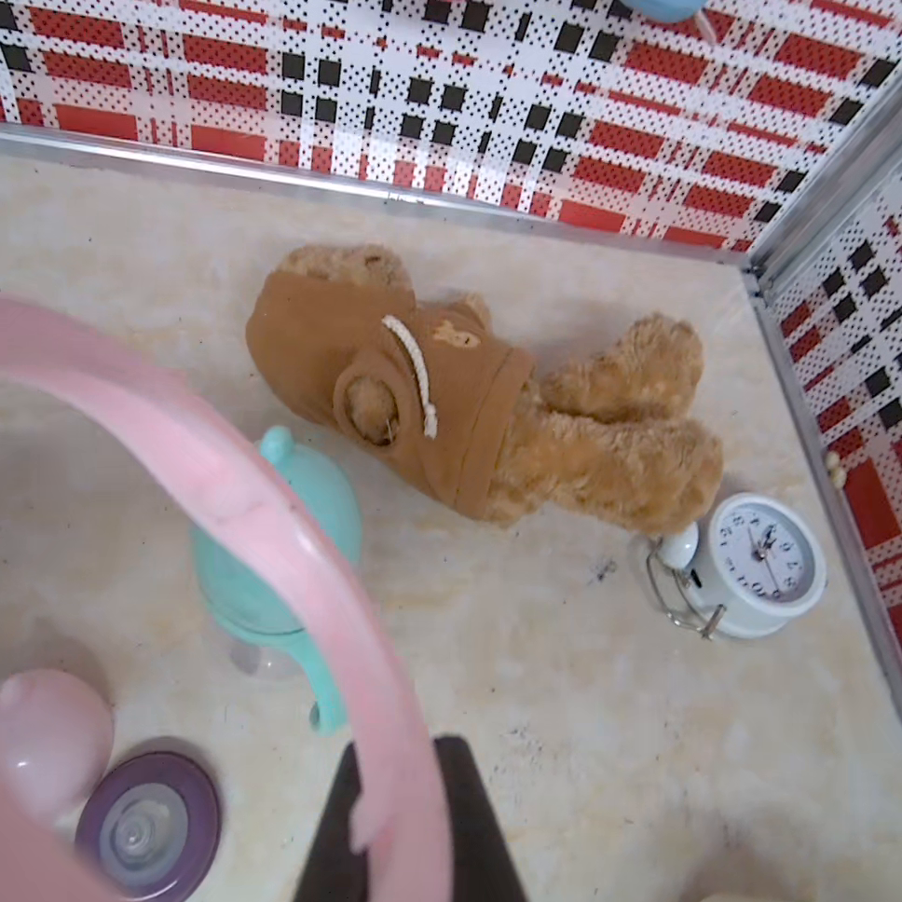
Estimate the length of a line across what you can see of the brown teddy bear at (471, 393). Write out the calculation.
Physical size ≈ 29.9 cm
Opposite edges: (247, 339), (722, 454)
Size in the image = sqrt((722 - 247)^2 + (454 - 339)^2) = 489 px
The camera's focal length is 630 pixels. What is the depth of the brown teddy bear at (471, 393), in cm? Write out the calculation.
Distance = focal length * physical size / size in the image = 630 * 29.9 / 489 = 38.5 cm
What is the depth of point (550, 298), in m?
0.56
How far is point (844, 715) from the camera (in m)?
0.43
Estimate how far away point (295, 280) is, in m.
0.41
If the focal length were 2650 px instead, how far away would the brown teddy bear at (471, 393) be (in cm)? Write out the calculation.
Distance = focal length * physical size / size in the image = 2650 * 29.9 / 489 = 162.0 cm
